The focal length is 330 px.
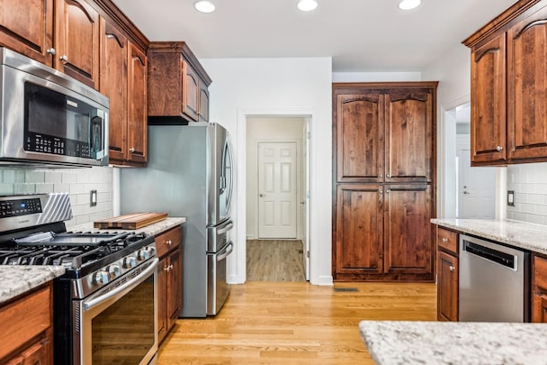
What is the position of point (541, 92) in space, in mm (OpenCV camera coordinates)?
(1561, -525, 1939)

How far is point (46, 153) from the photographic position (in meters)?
1.45

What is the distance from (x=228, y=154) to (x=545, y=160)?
2.39m

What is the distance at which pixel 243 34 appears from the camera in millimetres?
3212

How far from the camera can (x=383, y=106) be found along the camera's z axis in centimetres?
383

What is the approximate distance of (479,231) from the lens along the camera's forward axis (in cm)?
207

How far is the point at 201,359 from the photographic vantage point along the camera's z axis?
87.5 inches

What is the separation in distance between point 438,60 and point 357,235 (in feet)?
7.35

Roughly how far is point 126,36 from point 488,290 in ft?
9.68

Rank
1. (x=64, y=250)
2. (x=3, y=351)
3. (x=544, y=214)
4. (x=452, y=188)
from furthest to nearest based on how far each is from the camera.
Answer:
1. (x=452, y=188)
2. (x=544, y=214)
3. (x=64, y=250)
4. (x=3, y=351)

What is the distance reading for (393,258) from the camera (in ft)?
12.6

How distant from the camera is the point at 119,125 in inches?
89.4

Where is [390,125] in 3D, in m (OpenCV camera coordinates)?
(1.34, -0.66, 3.82)

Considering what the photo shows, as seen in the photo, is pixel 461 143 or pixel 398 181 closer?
pixel 398 181

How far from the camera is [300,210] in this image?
648 centimetres

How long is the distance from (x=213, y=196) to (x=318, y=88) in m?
1.84

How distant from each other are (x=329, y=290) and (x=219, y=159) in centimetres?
186

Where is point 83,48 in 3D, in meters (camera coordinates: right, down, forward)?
(-1.09, -0.77, 1.88)

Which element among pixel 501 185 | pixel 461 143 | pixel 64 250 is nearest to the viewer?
pixel 64 250

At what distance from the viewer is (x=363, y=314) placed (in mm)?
2962

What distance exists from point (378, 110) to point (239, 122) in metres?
1.61

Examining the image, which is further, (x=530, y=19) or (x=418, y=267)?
(x=418, y=267)

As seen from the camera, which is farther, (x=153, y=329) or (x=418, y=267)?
(x=418, y=267)
